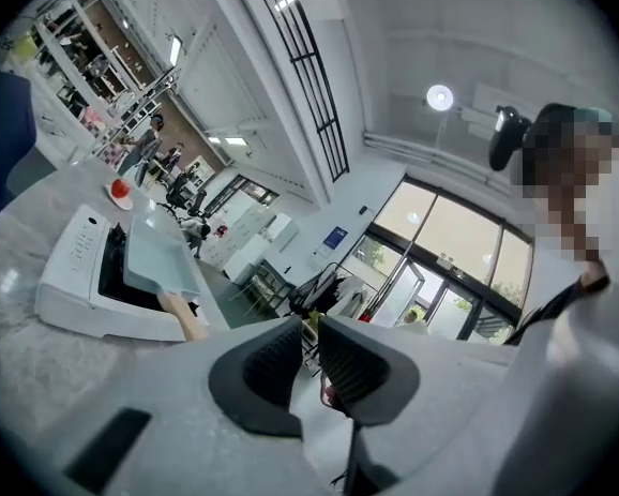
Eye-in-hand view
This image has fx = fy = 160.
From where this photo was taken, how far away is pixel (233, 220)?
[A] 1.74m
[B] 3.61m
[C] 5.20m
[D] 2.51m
B
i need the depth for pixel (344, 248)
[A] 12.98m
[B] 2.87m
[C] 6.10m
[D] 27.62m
B
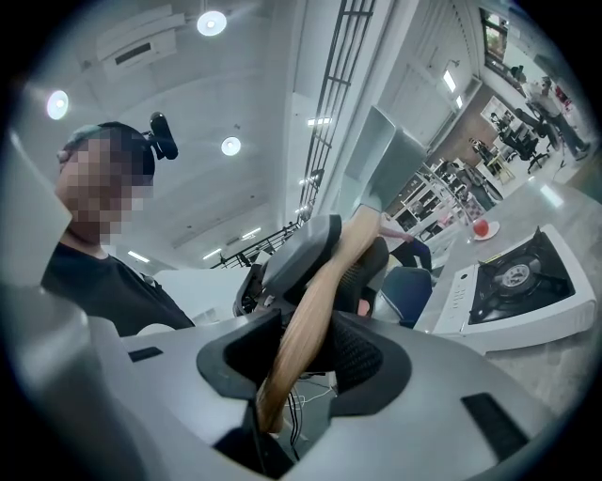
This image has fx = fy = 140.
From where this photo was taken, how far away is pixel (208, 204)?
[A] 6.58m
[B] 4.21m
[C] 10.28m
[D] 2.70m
B
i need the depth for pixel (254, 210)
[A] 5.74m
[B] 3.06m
A
